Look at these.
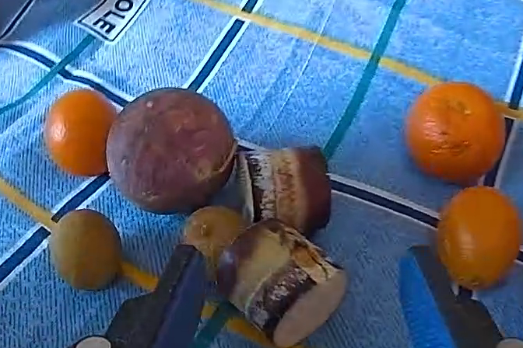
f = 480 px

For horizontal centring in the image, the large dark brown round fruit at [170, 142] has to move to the right.
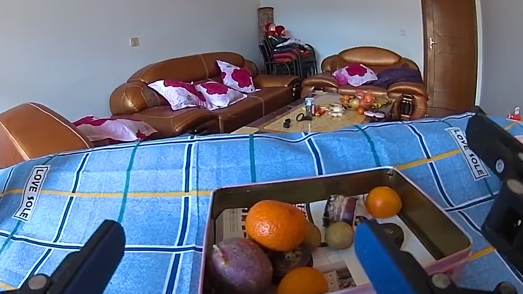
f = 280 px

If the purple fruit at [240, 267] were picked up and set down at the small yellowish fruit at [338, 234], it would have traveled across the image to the right.
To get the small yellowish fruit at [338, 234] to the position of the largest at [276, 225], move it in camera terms 0.060 meters to the left, 0.020 meters up and 0.026 meters back.
